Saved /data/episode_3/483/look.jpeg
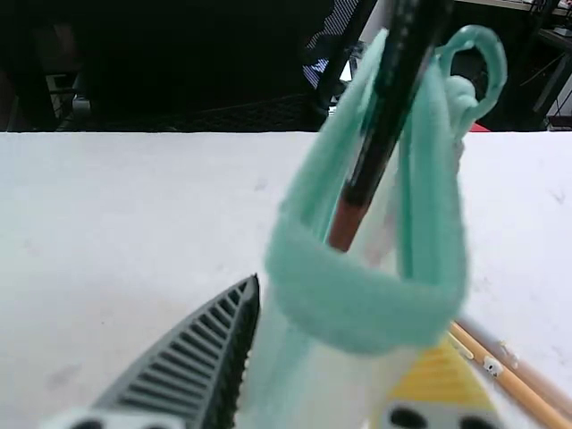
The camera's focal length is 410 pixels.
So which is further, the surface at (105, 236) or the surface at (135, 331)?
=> The surface at (105, 236)
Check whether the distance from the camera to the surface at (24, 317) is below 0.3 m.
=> Yep
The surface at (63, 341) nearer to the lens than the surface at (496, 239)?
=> Yep
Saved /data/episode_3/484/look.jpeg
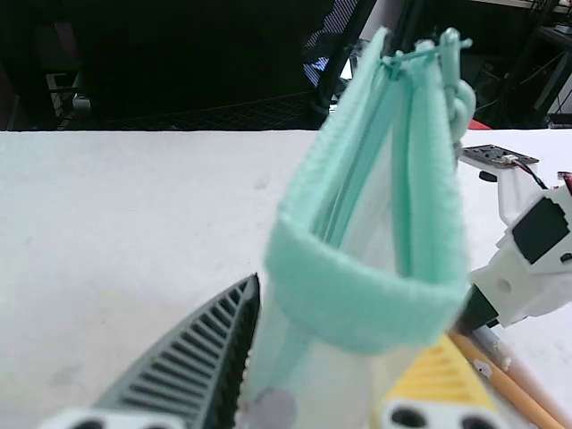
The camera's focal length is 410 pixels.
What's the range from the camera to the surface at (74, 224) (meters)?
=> Around 0.313 m
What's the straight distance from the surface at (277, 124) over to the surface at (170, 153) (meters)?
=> Around 0.382 m
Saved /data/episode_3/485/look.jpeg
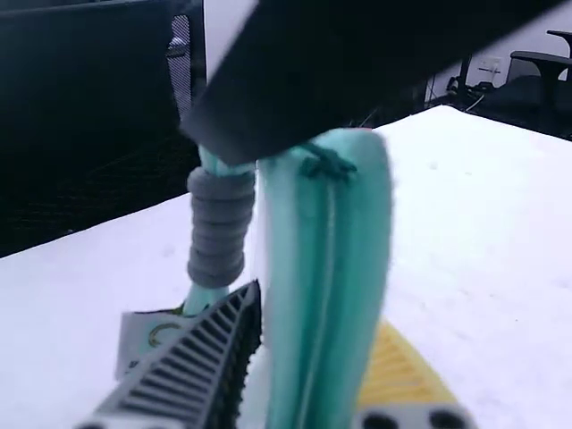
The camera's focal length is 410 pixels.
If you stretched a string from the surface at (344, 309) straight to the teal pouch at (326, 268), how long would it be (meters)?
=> Around 0.009 m
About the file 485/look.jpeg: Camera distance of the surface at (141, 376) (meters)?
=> Around 0.087 m
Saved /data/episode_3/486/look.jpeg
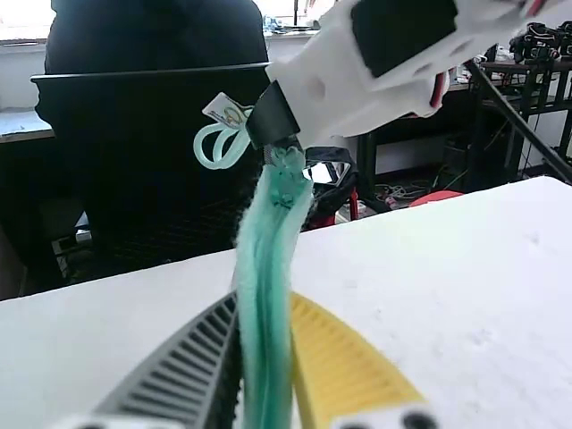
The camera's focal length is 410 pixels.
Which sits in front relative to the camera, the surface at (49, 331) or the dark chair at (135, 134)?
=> The surface at (49, 331)
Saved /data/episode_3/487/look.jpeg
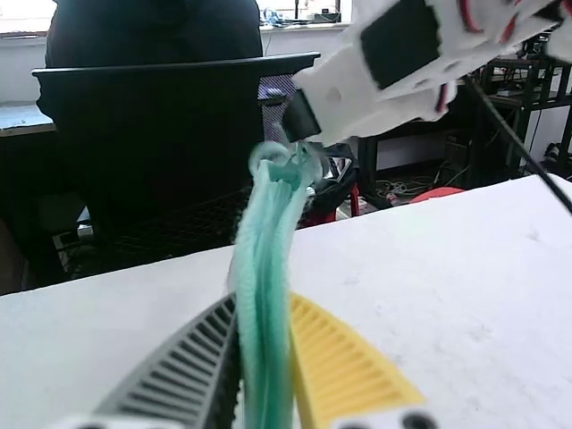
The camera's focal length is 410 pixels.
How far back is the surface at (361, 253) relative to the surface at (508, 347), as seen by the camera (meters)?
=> Around 0.107 m
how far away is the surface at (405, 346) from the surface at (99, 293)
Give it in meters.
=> Around 0.278 m
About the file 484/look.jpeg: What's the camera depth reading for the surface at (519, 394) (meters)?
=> Around 0.263 m
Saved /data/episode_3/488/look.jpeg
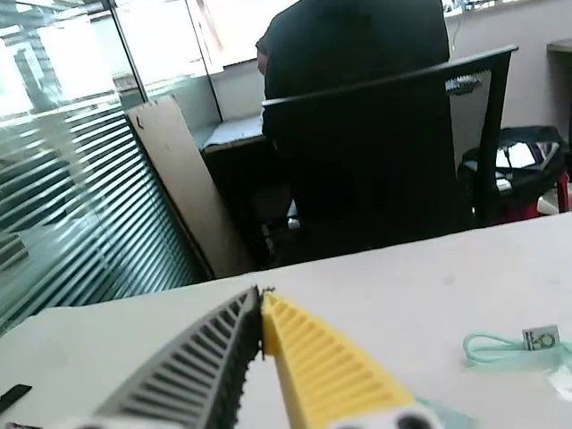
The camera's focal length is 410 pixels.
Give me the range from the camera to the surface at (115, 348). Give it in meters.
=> Around 0.465 m
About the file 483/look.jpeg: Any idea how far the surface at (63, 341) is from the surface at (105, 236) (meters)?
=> Around 0.084 m
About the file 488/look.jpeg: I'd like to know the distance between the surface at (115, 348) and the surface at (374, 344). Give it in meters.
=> Around 0.288 m
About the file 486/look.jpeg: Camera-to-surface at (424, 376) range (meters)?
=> Around 0.303 m
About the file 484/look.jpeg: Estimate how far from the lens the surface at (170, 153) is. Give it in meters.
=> Around 0.403 m
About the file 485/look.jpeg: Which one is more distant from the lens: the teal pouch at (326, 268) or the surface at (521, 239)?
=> The surface at (521, 239)
